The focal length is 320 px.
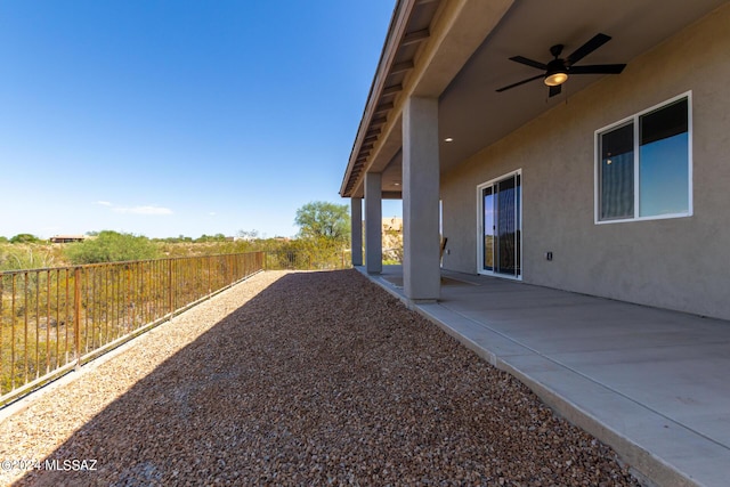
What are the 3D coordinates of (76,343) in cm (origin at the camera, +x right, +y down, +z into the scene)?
(-264, 92, 293)

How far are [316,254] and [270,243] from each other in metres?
3.35

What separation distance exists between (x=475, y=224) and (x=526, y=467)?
6930 mm

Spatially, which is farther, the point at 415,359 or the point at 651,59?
the point at 651,59

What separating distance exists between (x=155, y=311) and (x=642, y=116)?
268 inches

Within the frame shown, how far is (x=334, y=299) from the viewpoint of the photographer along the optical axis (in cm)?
534

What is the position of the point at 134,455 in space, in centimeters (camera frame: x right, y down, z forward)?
(-120, 110, 166)

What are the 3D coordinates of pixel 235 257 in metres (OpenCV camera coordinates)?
(-3.60, 0.38, 8.88)

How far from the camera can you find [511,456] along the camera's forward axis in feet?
4.58

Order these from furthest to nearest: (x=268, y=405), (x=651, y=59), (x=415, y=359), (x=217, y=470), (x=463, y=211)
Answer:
(x=463, y=211) → (x=651, y=59) → (x=415, y=359) → (x=268, y=405) → (x=217, y=470)

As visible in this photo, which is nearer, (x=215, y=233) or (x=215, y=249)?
(x=215, y=249)

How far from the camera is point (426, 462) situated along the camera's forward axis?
1408mm

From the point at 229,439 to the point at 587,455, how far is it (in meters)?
1.70

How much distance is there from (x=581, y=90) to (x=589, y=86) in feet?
0.48

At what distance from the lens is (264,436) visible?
5.59 ft

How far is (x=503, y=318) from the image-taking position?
3256 mm

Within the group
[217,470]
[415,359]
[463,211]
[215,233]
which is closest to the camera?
[217,470]

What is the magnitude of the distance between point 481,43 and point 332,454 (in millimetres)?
3774

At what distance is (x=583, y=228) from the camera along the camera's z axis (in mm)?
4617

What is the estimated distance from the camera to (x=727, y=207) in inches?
116

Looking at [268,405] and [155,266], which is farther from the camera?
[155,266]

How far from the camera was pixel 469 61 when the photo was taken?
11.9 feet

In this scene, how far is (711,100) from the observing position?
3.07 meters
